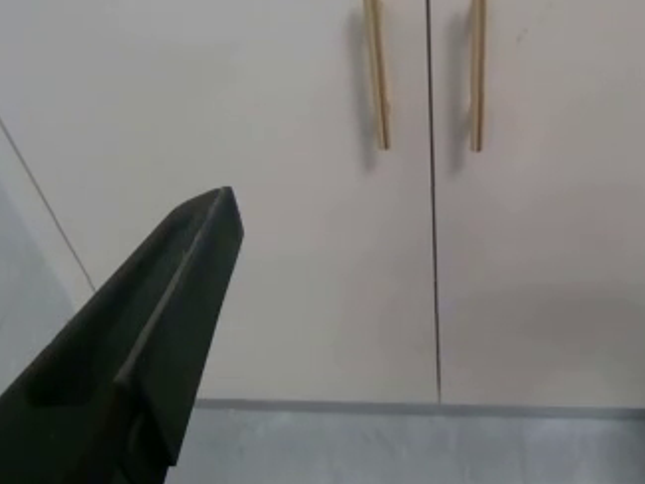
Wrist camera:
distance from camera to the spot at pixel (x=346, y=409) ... 0.98m.
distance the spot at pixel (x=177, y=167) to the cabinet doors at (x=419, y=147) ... 0.23m.
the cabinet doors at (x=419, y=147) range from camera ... 0.57m.
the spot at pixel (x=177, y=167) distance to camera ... 0.63m.
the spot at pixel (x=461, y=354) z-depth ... 0.78m.
